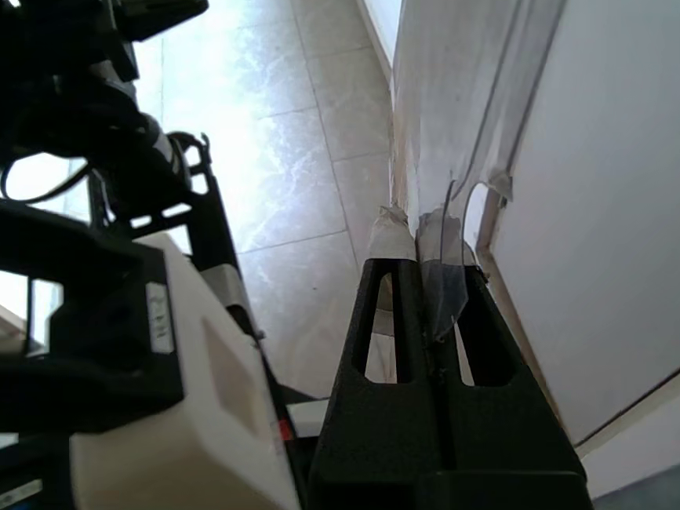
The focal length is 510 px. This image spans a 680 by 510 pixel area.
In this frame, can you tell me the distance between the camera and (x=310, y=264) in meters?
1.592

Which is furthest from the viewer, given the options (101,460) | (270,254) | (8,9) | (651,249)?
(270,254)

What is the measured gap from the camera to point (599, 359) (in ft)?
2.681

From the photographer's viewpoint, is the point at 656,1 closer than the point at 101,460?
No

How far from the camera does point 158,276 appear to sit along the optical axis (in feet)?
0.920

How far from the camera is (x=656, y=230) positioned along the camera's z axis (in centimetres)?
59.9

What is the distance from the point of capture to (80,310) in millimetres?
261

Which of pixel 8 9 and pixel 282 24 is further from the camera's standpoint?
pixel 282 24

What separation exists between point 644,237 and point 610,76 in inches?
8.18

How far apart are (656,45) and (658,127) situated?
8.8 cm

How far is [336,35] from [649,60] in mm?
1828

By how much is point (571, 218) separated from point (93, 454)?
0.758 metres

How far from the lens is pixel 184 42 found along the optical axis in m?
2.343

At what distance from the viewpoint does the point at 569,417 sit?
99.1cm

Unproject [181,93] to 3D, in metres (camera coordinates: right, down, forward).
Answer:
(-0.658, -0.671, 2.150)

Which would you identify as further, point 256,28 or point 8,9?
point 256,28

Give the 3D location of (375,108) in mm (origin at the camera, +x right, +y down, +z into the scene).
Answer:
(133, -551, 1908)

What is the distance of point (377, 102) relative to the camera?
191.5 cm

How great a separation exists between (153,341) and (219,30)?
7.875 ft

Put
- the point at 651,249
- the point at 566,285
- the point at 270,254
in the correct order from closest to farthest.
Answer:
the point at 651,249, the point at 566,285, the point at 270,254

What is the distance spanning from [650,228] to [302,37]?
1924mm

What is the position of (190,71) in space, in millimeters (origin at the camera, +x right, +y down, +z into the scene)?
(-641, -794, 2225)

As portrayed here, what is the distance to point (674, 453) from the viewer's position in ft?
1.978
